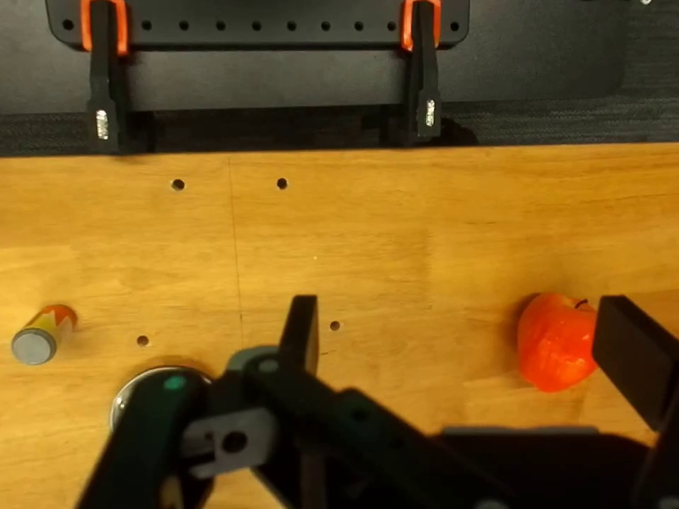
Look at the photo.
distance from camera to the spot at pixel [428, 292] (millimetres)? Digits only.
460

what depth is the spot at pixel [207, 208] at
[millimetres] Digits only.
418

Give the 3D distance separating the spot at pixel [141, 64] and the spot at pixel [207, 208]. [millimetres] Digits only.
114

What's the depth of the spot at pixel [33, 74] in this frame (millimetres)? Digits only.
380

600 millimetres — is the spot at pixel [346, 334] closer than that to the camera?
Yes

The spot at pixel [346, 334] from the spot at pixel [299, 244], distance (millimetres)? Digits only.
91

